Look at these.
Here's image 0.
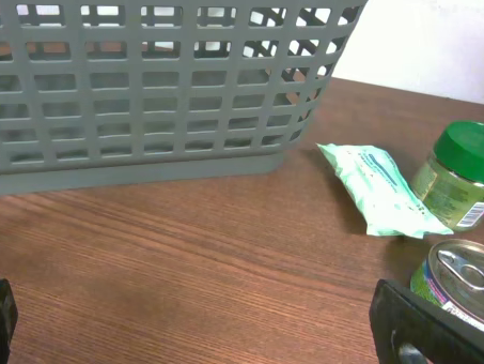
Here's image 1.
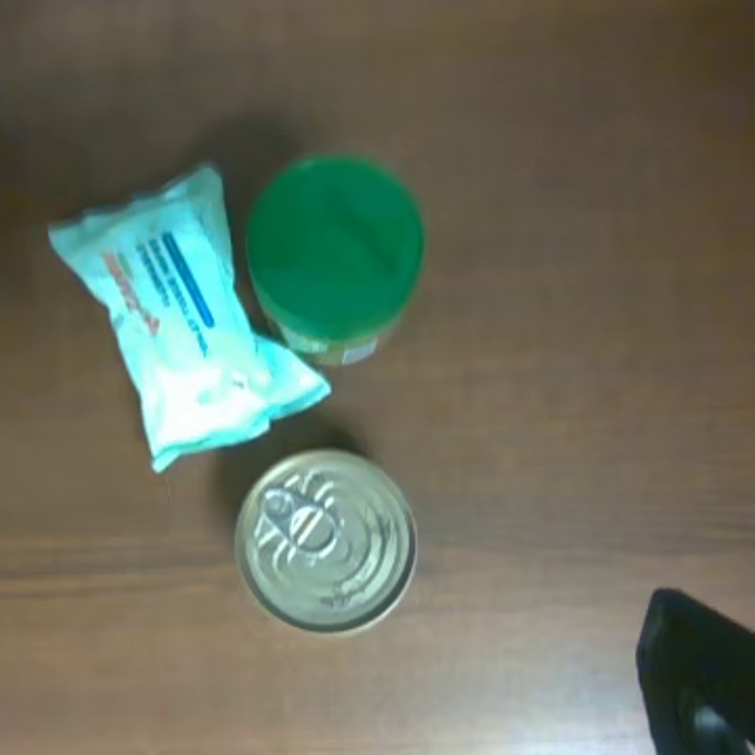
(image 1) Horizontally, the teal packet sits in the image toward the left.
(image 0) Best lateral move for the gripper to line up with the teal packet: right.
